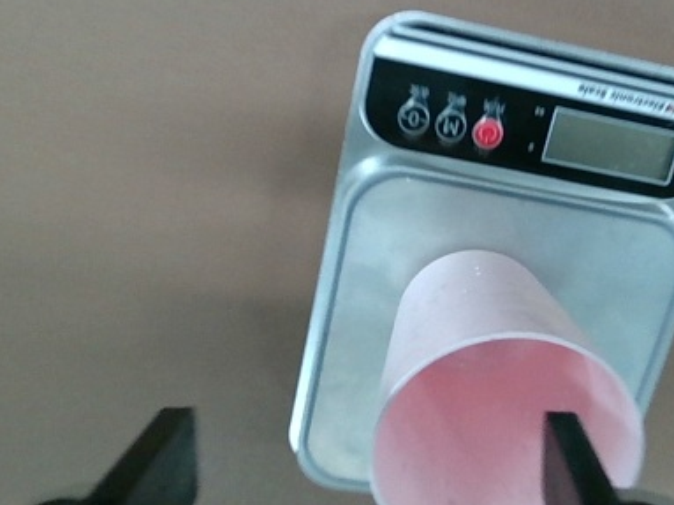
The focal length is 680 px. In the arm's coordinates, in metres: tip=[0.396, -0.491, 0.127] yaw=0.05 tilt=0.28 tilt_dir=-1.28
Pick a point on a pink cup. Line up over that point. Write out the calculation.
Pink cup: pixel (468, 490)
Spot straight below the gripper: (367, 245)
Gap right in the image ≈ 0.029 m
Gap up in the image ≈ -0.048 m
Image right, in the arm's axes = (cos(yaw), sin(yaw)) = (cos(0.05), sin(0.05)) = (0.999, 0.050)
Image up, in the arm's axes = (-sin(yaw), cos(yaw)) = (-0.050, 0.999)
Move = gap right * image right + gap up * image up = 0.029 * (0.999, 0.050) + (-0.048) * (-0.050, 0.999) = (0.031, -0.047) m
Target = tip + move = (0.396, -0.491) + (0.031, -0.047) = (0.427, -0.538) m
Length of the move = sqrt(0.031^2 + (-0.047)^2) = 0.056 m
Lined up before moving (within 0.02 m)? 0.056 >= 0.02, so no
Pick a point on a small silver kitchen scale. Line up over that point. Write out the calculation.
Small silver kitchen scale: pixel (562, 159)
Spot straight below the gripper: (367, 245)
Gap right in the image ≈ 0.078 m
Gap up in the image ≈ 0.026 m
Image right, in the arm's axes = (cos(yaw), sin(yaw)) = (cos(0.05), sin(0.05)) = (0.999, 0.050)
Image up, in the arm's axes = (-sin(yaw), cos(yaw)) = (-0.050, 0.999)
Move = gap right * image right + gap up * image up = 0.078 * (0.999, 0.050) + 0.026 * (-0.050, 0.999) = (0.077, 0.030) m
Target = tip + move = (0.396, -0.491) + (0.077, 0.030) = (0.473, -0.461) m
Length of the move = sqrt(0.077^2 + 0.030^2) = 0.083 m
Lined up before moving (within 0.02 m)? 0.083 >= 0.02, so no
